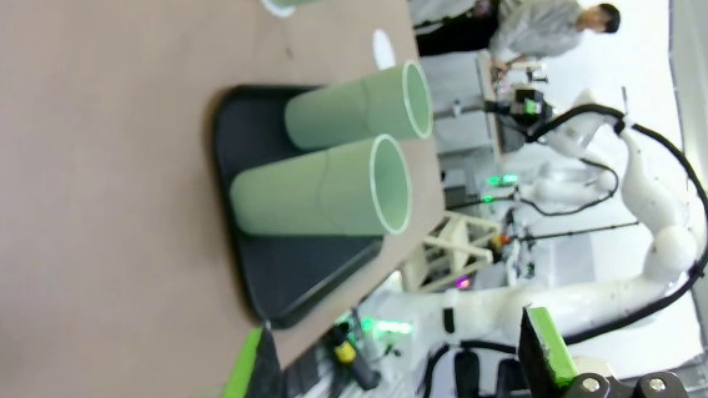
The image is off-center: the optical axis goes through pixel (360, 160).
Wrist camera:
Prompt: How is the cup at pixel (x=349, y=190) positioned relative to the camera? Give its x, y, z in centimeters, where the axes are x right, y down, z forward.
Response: -1.1, 2.3, 36.5

